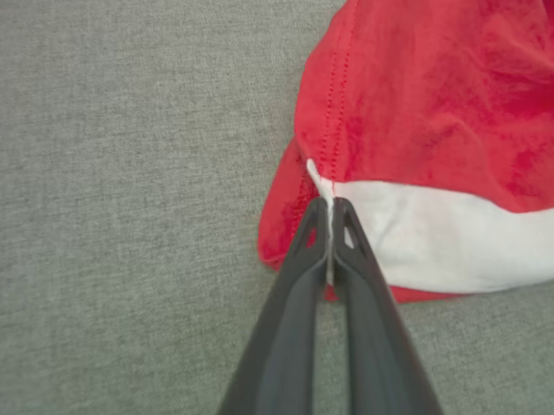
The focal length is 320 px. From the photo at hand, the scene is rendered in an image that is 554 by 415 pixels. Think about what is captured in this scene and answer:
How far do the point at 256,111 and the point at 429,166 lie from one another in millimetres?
74

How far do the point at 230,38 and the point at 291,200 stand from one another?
0.288 feet

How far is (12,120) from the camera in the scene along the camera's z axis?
5.15 inches

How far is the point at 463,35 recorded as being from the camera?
11.3 centimetres

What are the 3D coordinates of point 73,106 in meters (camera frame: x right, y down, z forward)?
(-0.080, -0.040, 0.133)

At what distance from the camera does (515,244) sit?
108 mm

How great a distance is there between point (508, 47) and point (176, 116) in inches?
5.68

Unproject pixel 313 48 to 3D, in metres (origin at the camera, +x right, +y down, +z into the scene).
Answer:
(0.016, -0.069, 0.133)

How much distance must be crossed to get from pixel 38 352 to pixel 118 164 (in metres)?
0.065

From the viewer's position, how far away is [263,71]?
14.1cm

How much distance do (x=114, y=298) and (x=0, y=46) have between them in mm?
126

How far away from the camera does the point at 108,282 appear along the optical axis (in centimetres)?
11.1

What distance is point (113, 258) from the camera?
114 millimetres

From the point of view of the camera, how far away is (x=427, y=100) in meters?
0.109

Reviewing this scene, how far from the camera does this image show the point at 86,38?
0.479 ft

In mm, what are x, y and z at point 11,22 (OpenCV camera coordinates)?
(-121, -85, 150)

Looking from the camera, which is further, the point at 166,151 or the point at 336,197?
the point at 166,151

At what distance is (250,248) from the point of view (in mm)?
115

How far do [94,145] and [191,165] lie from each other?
0.037 meters
